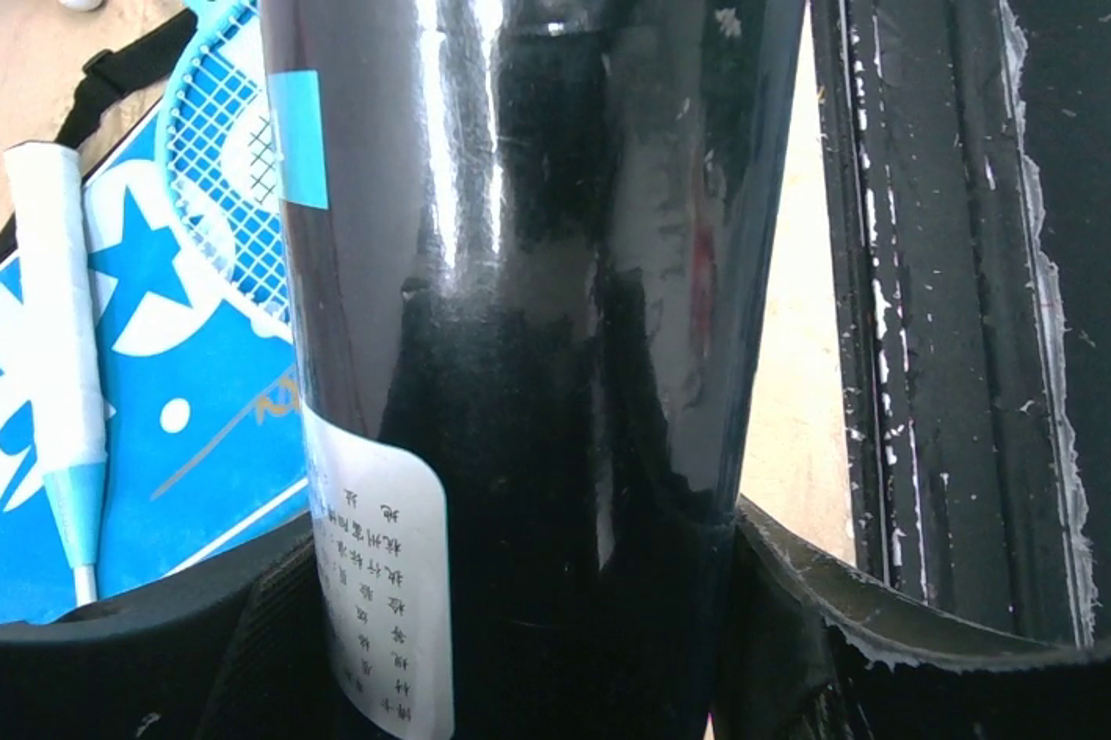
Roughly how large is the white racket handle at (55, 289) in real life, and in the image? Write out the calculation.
Real span ≈ 15.8 cm
Opposite edges: (40, 142), (74, 465)
Span in pixels = √((74 - 40)² + (465 - 142)²) = 325 px
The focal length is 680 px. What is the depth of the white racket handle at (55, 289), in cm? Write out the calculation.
Distance from the camera = focal length · real span / span in pixels = 680 · 15.8 / 325 = 33.1 cm
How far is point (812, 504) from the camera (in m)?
0.268
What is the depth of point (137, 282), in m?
0.334
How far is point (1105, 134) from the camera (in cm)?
26.9
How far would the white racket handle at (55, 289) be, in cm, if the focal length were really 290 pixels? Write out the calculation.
Distance from the camera = focal length · real span / span in pixels = 290 · 15.8 / 325 = 14.1 cm
